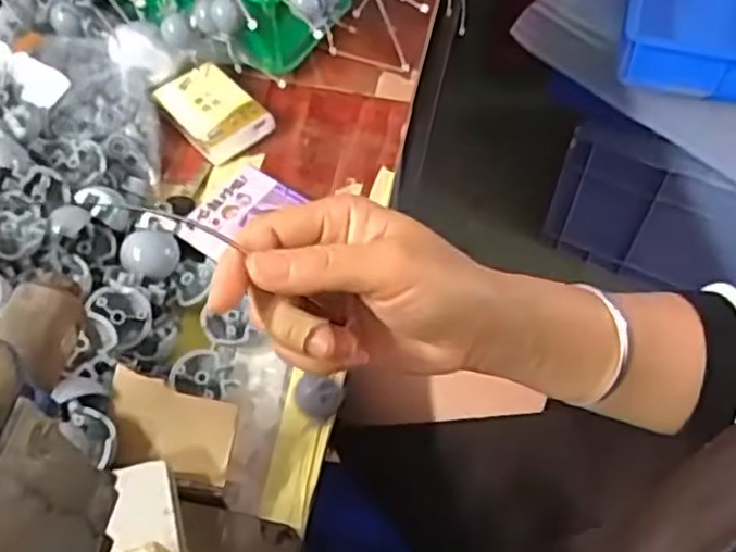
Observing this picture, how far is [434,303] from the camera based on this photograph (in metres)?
0.311

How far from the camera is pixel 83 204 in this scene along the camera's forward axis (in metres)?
0.495

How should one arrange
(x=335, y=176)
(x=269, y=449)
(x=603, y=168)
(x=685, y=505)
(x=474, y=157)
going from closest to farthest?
(x=685, y=505), (x=269, y=449), (x=335, y=176), (x=603, y=168), (x=474, y=157)

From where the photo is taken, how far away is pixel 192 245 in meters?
0.514

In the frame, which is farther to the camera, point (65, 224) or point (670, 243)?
point (670, 243)

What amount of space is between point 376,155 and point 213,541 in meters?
0.308

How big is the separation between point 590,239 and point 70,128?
1034mm

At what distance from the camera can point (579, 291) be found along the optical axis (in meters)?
0.377

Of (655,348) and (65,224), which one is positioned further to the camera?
(65,224)

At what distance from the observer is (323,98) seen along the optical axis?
2.039ft

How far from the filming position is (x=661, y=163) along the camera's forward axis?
46.49 inches

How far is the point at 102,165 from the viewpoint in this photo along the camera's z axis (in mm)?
520

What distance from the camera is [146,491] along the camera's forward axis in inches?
15.04

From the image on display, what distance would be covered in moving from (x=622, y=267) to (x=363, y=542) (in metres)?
0.812

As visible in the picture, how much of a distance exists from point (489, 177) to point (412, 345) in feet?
4.877

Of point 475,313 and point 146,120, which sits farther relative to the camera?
point 146,120

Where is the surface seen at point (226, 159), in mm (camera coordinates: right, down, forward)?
(-107, -89, 579)

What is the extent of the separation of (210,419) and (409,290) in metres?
0.165

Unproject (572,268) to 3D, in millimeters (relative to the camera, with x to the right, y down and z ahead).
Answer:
(401, -14, 1501)

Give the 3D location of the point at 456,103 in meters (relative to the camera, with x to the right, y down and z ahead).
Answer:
(0.195, -0.382, 1.692)

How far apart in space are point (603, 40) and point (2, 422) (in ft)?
3.324

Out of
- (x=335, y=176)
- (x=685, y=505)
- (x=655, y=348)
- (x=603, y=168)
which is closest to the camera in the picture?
(x=685, y=505)

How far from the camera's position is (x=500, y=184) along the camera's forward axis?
5.860ft
